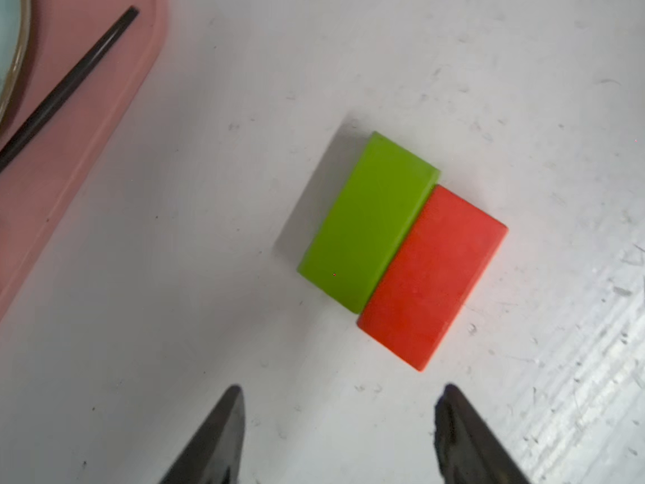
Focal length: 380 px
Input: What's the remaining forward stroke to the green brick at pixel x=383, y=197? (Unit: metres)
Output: 0.063 metres
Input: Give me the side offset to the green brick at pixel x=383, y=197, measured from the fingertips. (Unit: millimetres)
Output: 17 millimetres right
